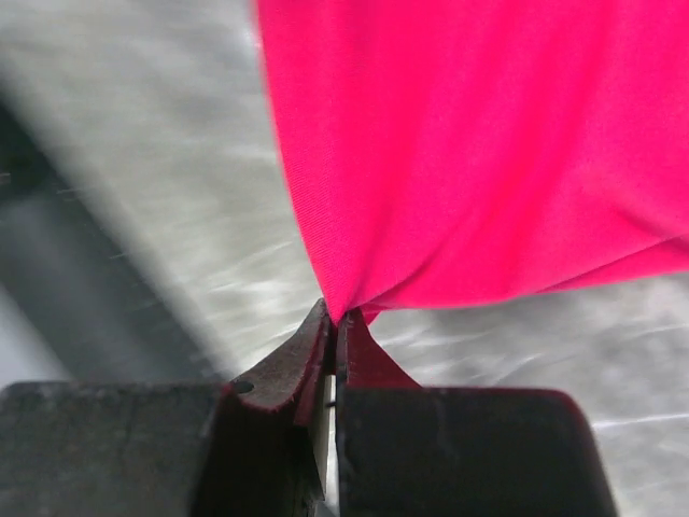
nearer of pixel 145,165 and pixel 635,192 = Pixel 635,192.
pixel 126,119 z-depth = 22cm.
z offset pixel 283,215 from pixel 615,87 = 6cm.
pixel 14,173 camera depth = 25cm.
